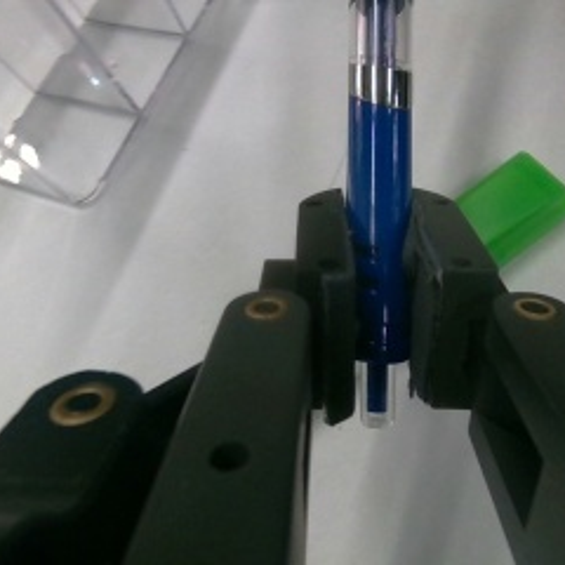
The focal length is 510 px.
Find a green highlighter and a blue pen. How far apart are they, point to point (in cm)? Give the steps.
Green highlighter: at (519, 203), depth ≈ 14.3 cm
Blue pen: at (373, 88), depth ≈ 8.8 cm
Offset across the image ≈ 4.6 cm
Depth offset = 14.3 - 8.8 = 5.5 cm
Straight-line distance = √(offset across the image² + depth offset²) = √(4.6² + 5.5²) = 7.2 cm
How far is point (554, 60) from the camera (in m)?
0.176
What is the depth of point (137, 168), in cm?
19.2
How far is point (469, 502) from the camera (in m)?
0.130
